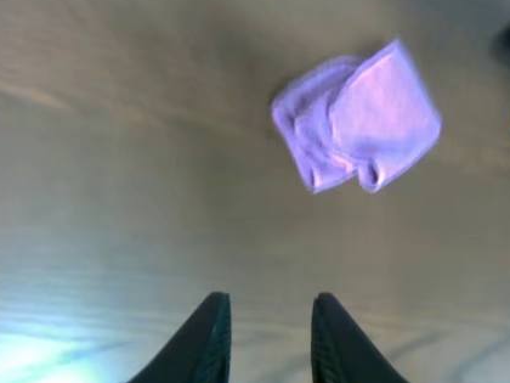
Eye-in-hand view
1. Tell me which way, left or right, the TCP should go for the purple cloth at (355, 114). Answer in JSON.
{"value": "right"}
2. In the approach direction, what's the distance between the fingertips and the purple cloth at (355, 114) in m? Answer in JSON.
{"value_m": 0.295}
